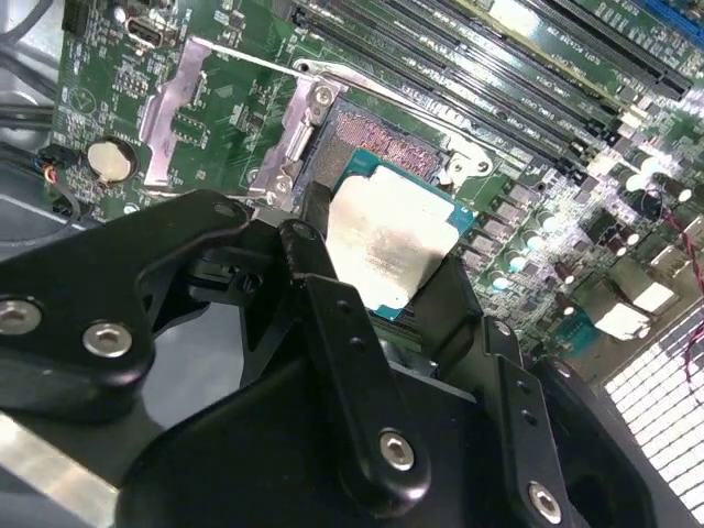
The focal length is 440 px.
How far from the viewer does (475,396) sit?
0.096 meters

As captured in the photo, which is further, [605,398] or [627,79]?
[605,398]

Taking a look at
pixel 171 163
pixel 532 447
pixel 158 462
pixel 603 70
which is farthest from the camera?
pixel 171 163

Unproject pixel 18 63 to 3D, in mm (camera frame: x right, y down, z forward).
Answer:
(-157, -94, 204)

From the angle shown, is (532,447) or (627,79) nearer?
(532,447)

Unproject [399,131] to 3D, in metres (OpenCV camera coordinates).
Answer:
(0.023, -0.060, 0.200)

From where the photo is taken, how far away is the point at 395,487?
0.186 feet

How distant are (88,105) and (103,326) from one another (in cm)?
18.0

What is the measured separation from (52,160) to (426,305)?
180 mm

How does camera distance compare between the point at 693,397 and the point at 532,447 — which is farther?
the point at 693,397

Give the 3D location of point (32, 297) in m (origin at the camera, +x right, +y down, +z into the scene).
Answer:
(-0.045, 0.005, 0.060)

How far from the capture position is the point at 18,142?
0.224m

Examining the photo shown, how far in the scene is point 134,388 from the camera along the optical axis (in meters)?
0.059

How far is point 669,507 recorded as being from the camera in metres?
0.082

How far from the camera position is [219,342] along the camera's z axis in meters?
0.212

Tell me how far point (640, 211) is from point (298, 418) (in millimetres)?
217

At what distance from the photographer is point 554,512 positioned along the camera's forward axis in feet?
0.217

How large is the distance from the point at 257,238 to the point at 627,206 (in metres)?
0.198

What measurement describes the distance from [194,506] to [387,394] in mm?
32

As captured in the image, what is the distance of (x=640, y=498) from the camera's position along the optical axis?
0.268ft

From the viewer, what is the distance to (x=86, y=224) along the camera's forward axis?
0.227 metres

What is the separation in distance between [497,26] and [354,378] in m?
0.169

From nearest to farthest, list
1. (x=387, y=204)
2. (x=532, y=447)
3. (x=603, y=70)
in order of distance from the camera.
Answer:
1. (x=532, y=447)
2. (x=387, y=204)
3. (x=603, y=70)
